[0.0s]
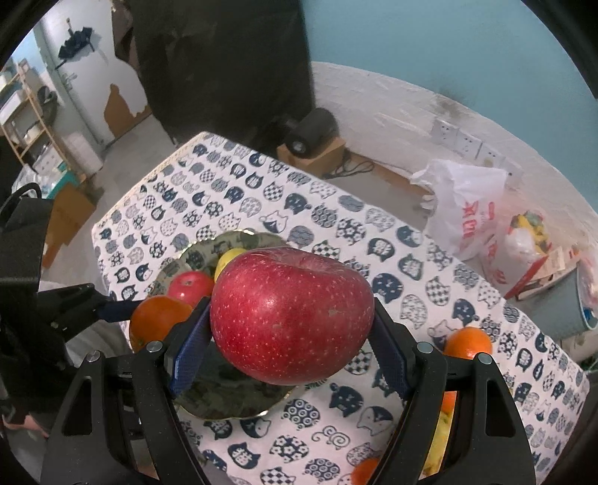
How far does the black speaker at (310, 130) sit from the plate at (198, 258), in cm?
64.5
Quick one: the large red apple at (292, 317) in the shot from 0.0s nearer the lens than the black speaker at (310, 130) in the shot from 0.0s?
Yep.
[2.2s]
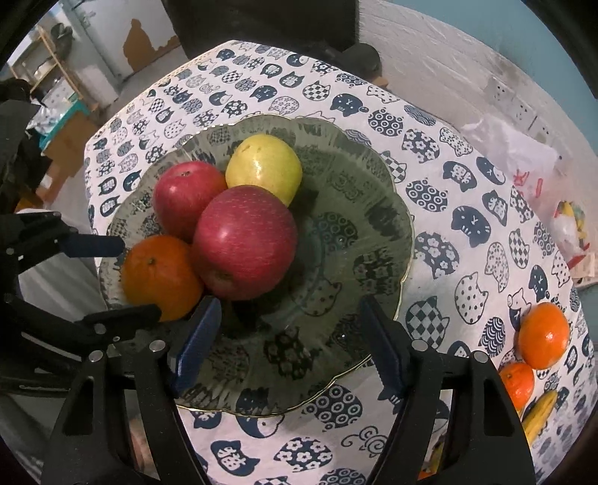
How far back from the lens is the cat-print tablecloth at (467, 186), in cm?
16.7
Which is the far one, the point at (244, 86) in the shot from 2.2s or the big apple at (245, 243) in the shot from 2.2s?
point at (244, 86) in the shot from 2.2s
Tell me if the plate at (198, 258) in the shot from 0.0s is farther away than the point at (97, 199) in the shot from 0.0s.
Nope.
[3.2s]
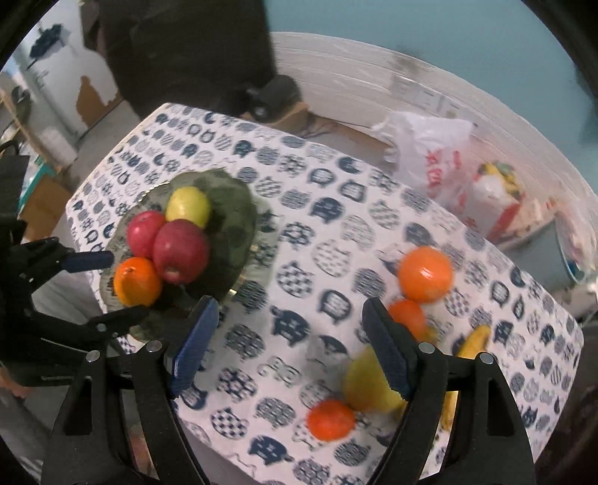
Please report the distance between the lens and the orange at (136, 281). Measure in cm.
22.6
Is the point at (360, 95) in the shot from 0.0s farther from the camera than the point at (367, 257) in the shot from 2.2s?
Yep.
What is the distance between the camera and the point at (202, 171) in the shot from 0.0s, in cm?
47.0
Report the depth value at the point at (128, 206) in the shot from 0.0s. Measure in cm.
44.4
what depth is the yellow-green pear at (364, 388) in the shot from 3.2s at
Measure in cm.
15.9
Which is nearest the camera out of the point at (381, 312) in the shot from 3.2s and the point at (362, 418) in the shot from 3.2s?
point at (381, 312) in the shot from 3.2s
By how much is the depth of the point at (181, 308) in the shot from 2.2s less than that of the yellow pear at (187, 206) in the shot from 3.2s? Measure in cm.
12.4
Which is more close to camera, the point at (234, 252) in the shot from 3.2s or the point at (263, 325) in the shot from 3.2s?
point at (263, 325) in the shot from 3.2s
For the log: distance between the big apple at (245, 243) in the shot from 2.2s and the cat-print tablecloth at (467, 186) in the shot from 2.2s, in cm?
20.5
